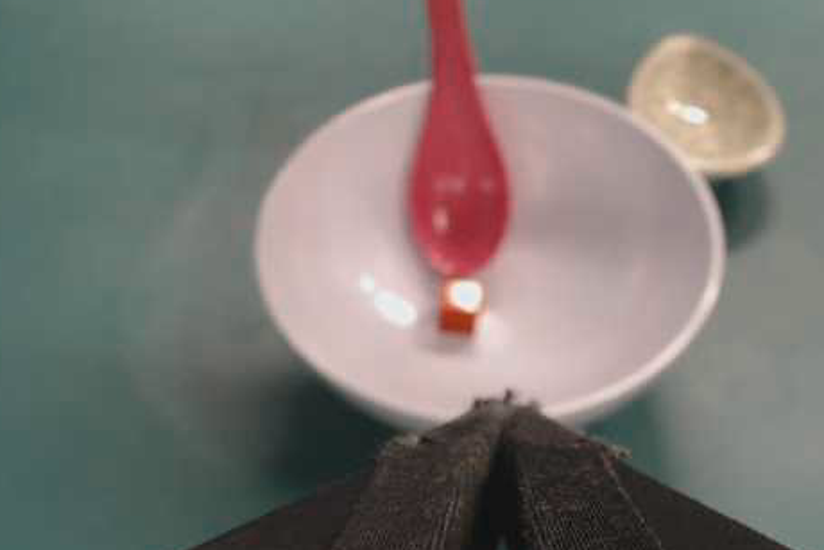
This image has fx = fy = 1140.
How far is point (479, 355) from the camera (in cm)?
38.6
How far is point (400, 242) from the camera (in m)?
0.396
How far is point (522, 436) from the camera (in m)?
0.106
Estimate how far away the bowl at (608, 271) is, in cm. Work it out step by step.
Physical size ≈ 14.5 cm
Edge pixels: (256, 254), (724, 249)
Size in the image = √((724 - 256)² + (254 - 249)²) = 468 px
Depth = focal length × physical size / size in the image = 1140 × 14.5 / 468 = 35.3 cm
